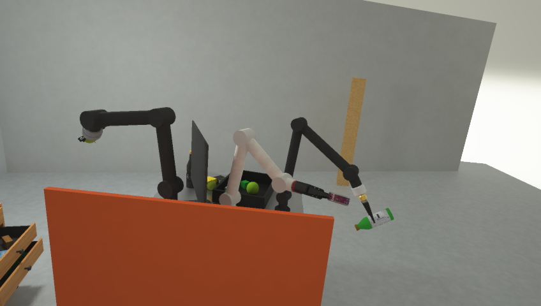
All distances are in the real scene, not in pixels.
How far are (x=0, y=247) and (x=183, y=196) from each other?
109.2 centimetres

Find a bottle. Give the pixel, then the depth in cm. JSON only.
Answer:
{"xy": [377, 219], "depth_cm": 144.8}

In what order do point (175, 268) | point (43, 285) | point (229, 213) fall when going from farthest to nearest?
point (43, 285) > point (175, 268) > point (229, 213)

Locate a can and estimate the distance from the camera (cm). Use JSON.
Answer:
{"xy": [339, 199], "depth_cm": 118.4}

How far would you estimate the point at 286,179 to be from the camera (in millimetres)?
1378

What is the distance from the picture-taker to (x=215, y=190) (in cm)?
172.5

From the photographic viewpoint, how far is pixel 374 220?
1450 mm

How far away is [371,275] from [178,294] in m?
1.844

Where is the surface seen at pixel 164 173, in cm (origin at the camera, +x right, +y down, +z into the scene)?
(-47.3, 8.9, 137.7)

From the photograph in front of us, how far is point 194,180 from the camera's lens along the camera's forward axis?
5.436 feet

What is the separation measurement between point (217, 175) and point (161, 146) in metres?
0.842

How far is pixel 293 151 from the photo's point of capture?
1.554 meters

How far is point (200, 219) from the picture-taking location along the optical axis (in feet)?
3.055

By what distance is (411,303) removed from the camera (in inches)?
84.24

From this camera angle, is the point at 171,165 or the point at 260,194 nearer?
the point at 171,165

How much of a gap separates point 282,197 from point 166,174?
59.4 cm

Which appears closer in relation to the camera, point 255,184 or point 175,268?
point 175,268

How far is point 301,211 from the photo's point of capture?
5.683ft

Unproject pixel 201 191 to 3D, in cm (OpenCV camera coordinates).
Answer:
(-31.9, 17.8, 142.5)
